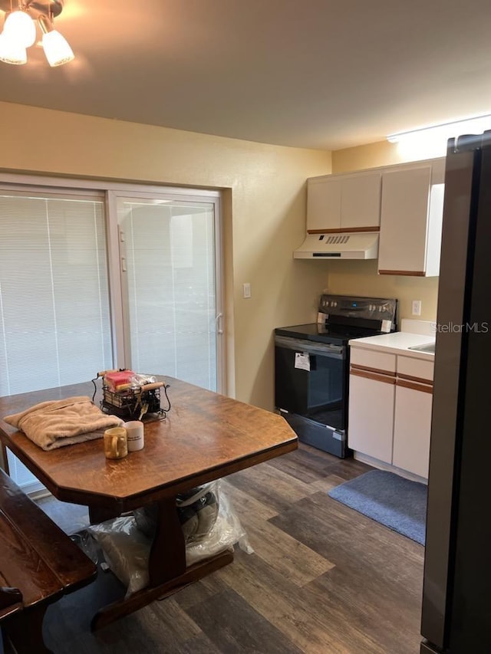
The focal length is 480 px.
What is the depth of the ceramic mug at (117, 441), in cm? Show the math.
Endpoints: (115, 427), (115, 460)
Actual size ~ 12.2 cm
Size in the image = 460 - 427 = 33 px
Depth = focal length * actual size / size in the image = 480 * 12.2 / 33 = 177.5 cm
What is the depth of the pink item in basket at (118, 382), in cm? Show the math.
Endpoints: (103, 376), (134, 376)
Actual size ~ 14.1 cm
Size in the image = 134 - 103 = 31 px
Depth = focal length * actual size / size in the image = 480 * 14.1 / 31 = 218.3 cm
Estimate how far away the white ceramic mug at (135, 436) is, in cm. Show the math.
Endpoints: (132, 421), (138, 451)
Actual size ~ 11.7 cm
Size in the image = sqrt((138 - 132)**2 + (451 - 421)**2) = 31 px
Depth = focal length * actual size / size in the image = 480 * 11.7 / 31 = 181.2 cm
